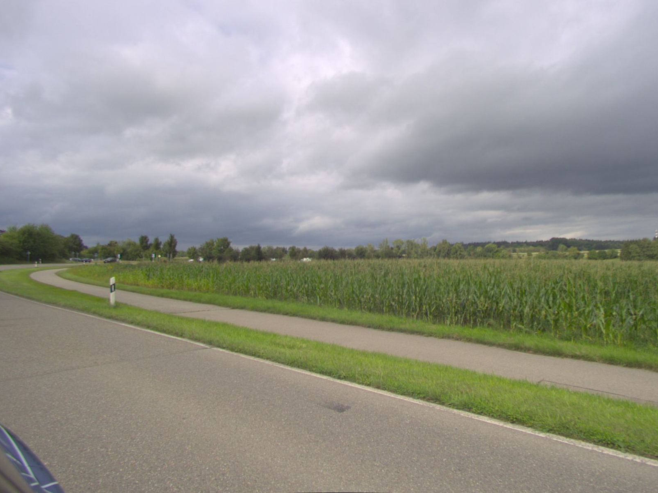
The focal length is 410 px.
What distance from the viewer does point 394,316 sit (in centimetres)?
1504

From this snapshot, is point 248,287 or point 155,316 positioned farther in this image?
point 248,287

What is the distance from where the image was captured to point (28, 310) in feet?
45.0

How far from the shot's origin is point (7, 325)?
996 cm

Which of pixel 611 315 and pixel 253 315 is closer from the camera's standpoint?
pixel 611 315

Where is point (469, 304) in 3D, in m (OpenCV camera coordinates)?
(4.04, 1.61, 11.67)

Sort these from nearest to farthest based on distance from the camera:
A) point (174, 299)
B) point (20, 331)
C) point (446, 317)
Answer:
point (20, 331)
point (446, 317)
point (174, 299)

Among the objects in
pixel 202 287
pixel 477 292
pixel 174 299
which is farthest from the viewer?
pixel 202 287

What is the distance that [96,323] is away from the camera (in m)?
10.3

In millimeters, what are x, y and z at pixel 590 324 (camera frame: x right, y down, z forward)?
(6287, 1826, 9658)

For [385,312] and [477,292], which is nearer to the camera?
[477,292]

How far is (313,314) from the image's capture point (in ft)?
45.8

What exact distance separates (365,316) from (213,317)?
5.28 m

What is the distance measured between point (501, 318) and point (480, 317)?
690 mm

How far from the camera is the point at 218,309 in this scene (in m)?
17.2

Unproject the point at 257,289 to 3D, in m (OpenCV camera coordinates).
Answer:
(-3.26, 1.94, 18.96)

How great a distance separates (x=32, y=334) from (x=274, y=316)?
739 centimetres

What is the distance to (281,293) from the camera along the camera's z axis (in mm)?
20444

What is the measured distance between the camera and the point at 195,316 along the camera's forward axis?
1427cm

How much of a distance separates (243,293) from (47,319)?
8839mm

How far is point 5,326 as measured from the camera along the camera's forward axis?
32.1 feet

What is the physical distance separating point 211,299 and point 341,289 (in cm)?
627

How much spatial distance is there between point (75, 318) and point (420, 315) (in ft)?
34.8
